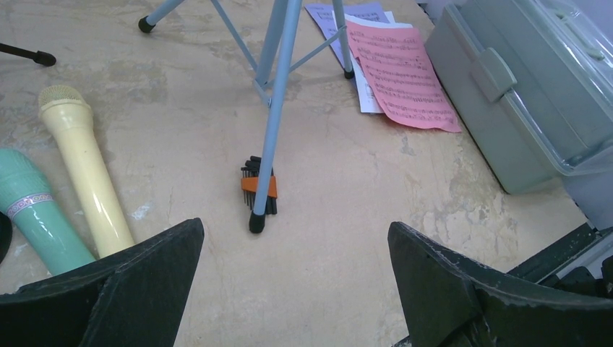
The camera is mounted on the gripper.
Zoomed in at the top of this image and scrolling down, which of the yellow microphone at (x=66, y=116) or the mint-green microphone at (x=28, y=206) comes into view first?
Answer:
the yellow microphone
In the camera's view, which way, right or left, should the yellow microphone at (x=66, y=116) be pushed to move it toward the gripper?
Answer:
right
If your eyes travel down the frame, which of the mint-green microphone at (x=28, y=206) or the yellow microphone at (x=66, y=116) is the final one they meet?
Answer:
the mint-green microphone
